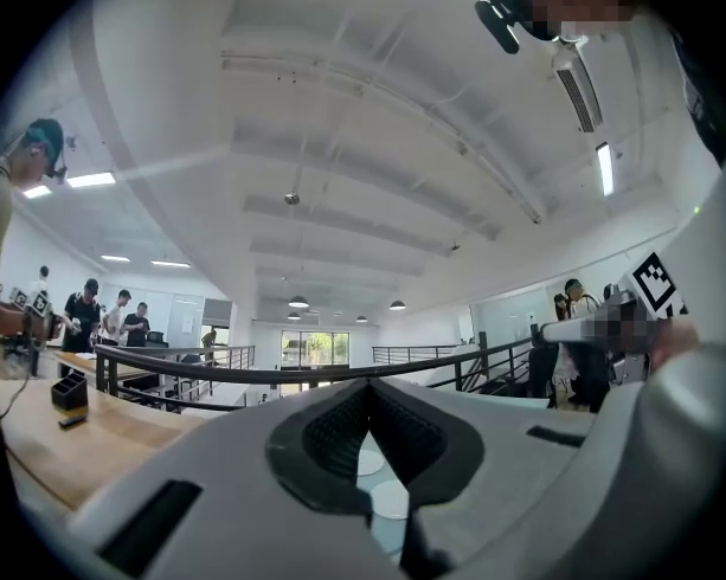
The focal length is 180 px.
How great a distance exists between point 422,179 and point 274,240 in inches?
140.62

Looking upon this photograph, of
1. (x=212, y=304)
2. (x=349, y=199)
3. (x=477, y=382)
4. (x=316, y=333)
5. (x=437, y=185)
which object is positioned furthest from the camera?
(x=316, y=333)

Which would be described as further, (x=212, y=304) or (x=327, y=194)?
(x=212, y=304)

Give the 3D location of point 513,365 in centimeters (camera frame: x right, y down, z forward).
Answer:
(224.4, 112.0, 209.8)

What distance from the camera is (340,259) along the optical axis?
4.96 metres

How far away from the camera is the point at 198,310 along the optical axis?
398.7 cm

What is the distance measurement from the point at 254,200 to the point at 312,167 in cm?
154.7

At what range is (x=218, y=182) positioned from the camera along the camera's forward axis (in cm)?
186.1

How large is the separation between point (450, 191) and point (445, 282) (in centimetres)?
308.1

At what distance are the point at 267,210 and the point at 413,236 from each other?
3424mm

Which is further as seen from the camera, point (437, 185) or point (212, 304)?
point (212, 304)

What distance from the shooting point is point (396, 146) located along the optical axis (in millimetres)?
2060

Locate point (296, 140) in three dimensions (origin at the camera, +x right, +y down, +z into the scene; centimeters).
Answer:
(-88.1, -199.9, 190.7)

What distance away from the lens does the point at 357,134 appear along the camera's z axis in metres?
1.89

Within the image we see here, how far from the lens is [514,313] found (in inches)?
183.14

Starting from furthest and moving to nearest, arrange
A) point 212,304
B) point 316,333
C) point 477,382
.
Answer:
point 316,333
point 212,304
point 477,382

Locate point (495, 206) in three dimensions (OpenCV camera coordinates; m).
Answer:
(2.718, -1.725, 3.007)

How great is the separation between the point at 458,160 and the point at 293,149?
2406 millimetres

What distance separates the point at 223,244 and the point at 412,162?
3.41 metres

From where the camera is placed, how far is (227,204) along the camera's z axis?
2.38 meters

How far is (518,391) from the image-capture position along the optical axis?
1.48m

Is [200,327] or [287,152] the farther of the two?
[200,327]

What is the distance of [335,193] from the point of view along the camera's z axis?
2975 millimetres
